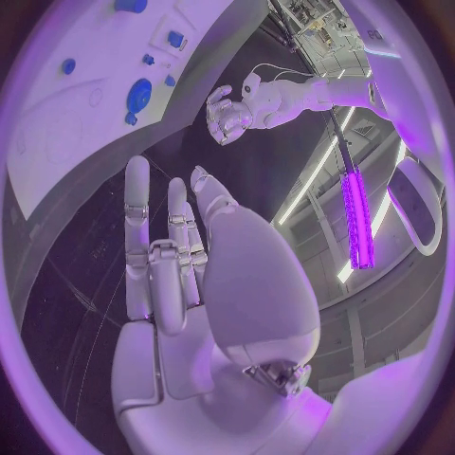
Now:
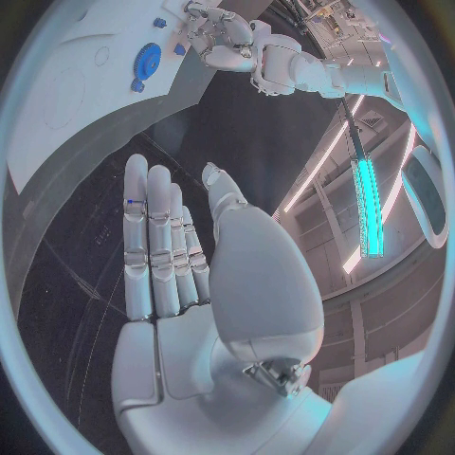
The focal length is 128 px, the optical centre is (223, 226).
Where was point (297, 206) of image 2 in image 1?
[292, 217]
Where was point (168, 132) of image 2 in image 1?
[163, 150]
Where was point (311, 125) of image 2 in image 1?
[302, 139]
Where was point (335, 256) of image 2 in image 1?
[330, 265]
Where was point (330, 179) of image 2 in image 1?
[324, 190]
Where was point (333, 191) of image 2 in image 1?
[327, 201]
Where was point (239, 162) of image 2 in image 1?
[232, 178]
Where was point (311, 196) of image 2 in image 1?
[305, 207]
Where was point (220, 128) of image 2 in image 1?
[213, 146]
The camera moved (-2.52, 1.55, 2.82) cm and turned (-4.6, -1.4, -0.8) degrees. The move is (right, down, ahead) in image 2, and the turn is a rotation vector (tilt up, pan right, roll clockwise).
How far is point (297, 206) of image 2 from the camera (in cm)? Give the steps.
Match in image 1: (292, 217)
Lens distortion: too large to triangulate
Depth by eye ≈ 299.3 cm
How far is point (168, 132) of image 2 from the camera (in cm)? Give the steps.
Match in image 1: (163, 150)
Lens distortion: too large to triangulate
Depth by eye ≈ 81.5 cm
